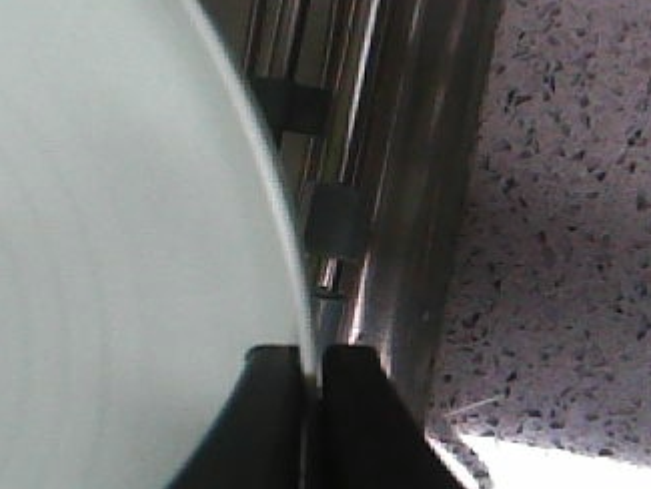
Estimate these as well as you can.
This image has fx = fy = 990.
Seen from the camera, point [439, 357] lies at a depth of 19.4 centimeters.
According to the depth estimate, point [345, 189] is 19.9 centimeters from the camera.
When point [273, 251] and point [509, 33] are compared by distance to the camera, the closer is point [273, 251].
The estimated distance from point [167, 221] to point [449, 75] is 8.2 centimeters.
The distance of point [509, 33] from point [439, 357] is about 6.5 centimeters.
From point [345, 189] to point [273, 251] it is 6.3 centimeters.
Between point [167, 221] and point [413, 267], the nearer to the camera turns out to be point [167, 221].
